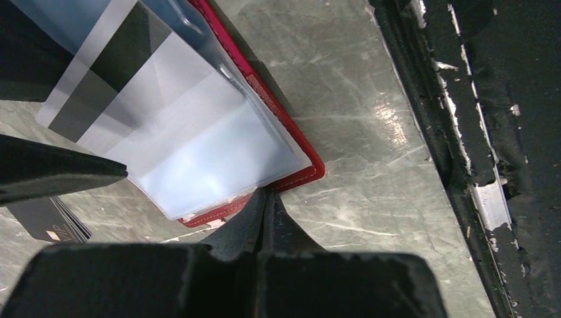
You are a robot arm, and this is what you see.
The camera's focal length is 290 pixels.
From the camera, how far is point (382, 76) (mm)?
Maybe 106 millimeters.
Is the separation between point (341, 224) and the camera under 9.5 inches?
yes
